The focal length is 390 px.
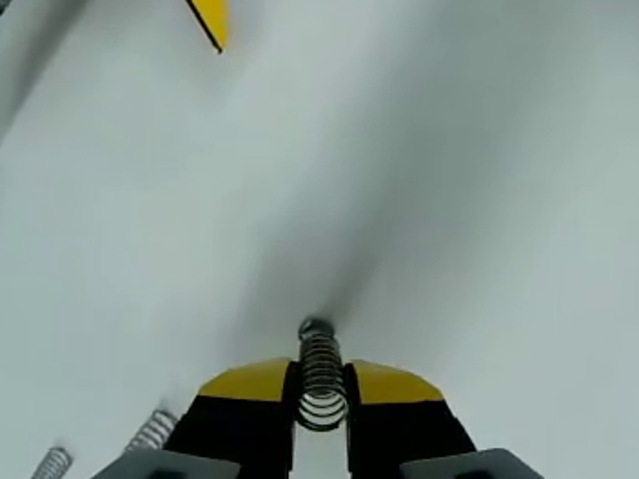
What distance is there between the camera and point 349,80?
18.0 cm

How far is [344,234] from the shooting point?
17.8 cm

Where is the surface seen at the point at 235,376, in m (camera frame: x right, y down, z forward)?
(-0.023, 0.039, 0.101)

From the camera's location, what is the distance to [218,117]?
177mm

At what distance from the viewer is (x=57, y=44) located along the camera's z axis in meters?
0.17

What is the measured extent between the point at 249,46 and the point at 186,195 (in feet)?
0.27

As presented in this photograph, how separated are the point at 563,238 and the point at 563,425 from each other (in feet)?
0.38

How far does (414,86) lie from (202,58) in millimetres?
111

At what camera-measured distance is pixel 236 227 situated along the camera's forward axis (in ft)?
0.58

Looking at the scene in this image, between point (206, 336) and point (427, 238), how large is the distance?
4.54 inches

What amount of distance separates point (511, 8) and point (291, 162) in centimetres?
17.0

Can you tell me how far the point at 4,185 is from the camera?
0.557 ft

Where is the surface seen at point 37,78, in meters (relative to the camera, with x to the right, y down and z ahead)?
(-0.172, -0.092, 0.172)

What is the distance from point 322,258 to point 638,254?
20.5 cm

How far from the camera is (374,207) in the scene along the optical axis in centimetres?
17.9

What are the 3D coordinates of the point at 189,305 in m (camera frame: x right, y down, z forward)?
(-0.061, 0.032, 0.174)

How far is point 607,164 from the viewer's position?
18.7 cm

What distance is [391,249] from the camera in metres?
0.18
